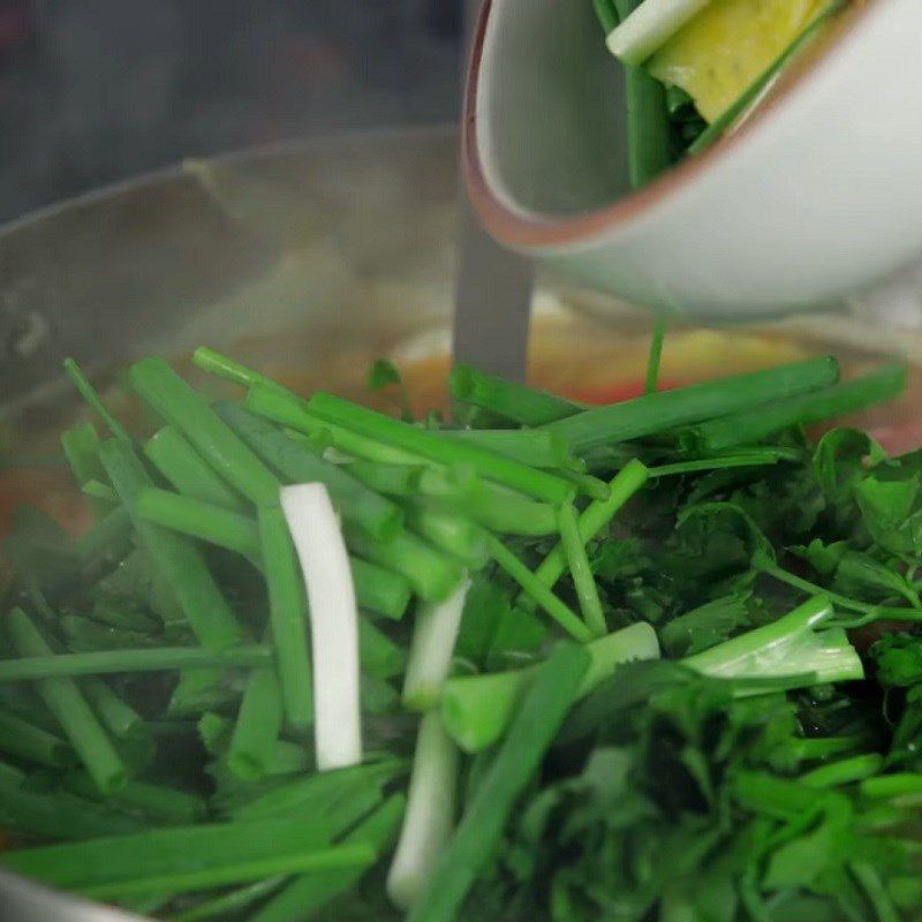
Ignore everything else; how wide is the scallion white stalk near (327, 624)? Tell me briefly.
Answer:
I'd put it at 0.7 cm.
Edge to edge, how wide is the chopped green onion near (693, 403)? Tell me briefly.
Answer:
Close to 0.7 cm.
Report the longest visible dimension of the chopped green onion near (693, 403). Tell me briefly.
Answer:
I'd put the chopped green onion near (693, 403) at 5.4 cm.
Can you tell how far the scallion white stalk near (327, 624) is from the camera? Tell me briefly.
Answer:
The scallion white stalk near (327, 624) sits about 30.5 cm away.
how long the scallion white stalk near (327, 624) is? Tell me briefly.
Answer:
I'd say 4.5 cm.
